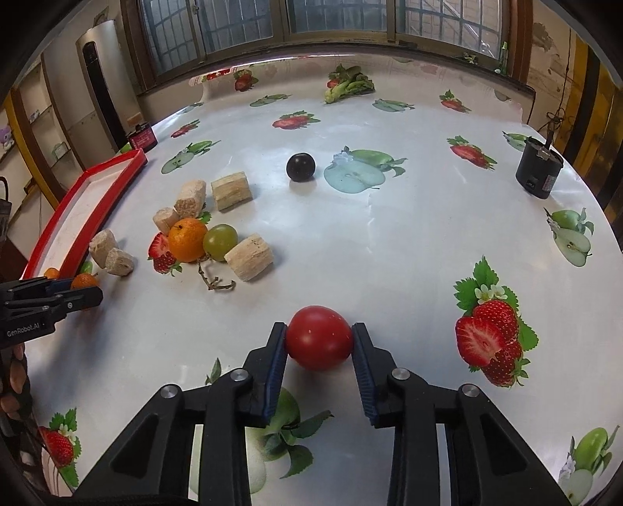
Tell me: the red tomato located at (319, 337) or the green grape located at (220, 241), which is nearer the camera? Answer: the red tomato
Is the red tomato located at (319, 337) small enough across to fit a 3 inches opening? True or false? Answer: true
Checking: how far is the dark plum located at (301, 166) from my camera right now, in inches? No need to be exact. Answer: 8 inches
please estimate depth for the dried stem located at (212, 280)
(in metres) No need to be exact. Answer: 0.16 metres
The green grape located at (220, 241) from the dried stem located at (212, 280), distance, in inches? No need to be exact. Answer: 1 inch
